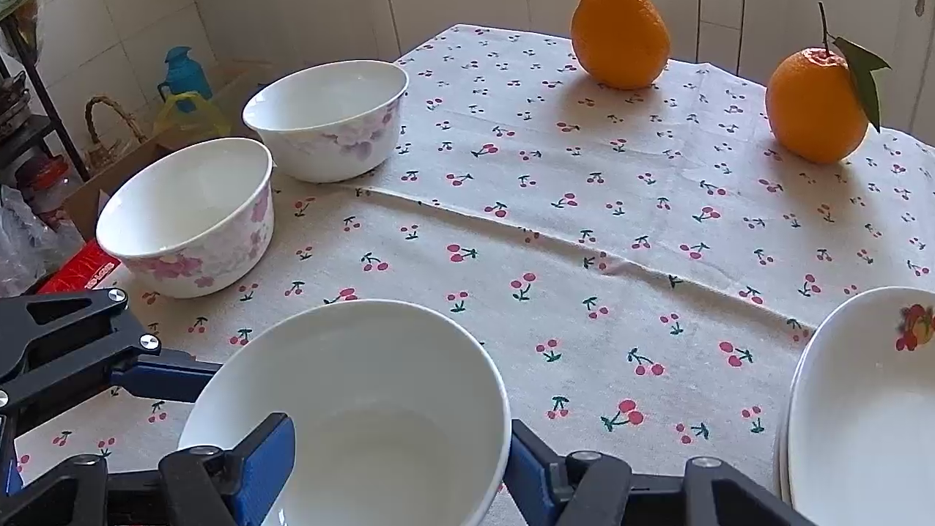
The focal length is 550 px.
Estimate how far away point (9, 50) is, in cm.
114.0
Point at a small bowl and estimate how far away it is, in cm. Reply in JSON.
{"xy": [338, 135], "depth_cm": 30.9}
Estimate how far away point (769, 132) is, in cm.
32.6
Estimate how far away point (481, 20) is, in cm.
111.2
